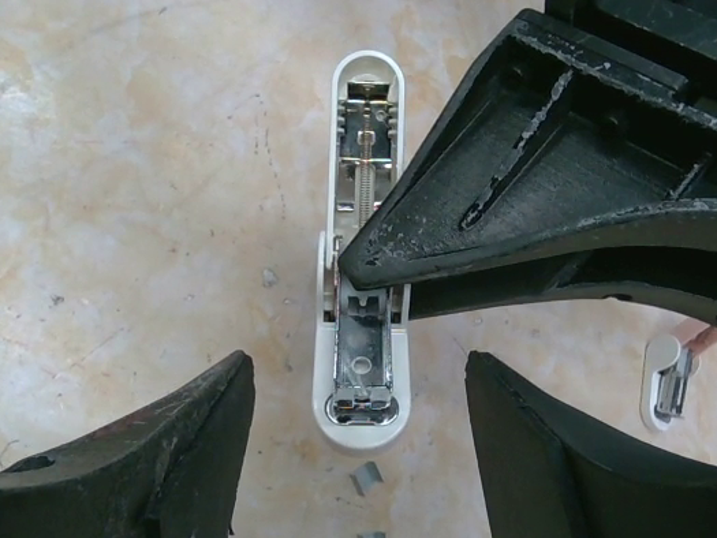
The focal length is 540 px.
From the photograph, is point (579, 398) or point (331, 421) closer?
point (331, 421)

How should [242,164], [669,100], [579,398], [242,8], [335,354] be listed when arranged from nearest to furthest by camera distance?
[669,100] < [335,354] < [242,164] < [242,8] < [579,398]

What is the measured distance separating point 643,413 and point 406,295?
0.30 m

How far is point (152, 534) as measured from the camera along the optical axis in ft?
0.26

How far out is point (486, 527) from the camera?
28.6cm

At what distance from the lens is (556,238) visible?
0.13 metres

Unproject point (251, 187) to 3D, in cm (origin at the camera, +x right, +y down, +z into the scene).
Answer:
(-5.3, -4.0, 27.0)

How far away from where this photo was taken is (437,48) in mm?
356

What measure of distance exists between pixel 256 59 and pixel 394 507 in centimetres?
24.3

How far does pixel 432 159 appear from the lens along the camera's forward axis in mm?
149

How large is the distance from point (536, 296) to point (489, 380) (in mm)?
51

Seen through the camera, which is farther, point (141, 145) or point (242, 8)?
point (242, 8)

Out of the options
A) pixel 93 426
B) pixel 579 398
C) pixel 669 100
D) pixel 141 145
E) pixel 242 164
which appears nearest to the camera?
pixel 669 100

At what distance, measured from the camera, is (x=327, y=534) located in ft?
0.80

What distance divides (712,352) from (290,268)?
367 millimetres

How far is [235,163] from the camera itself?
0.884 ft

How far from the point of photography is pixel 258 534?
0.23m

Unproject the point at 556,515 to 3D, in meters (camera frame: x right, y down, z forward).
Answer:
(0.031, 0.038, 0.080)

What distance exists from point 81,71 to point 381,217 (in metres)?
0.18

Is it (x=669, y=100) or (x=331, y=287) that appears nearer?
(x=669, y=100)

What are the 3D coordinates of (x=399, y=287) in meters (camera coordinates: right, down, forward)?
(0.012, 0.005, 0.154)

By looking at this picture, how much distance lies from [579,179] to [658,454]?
0.261ft

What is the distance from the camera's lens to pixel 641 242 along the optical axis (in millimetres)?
129
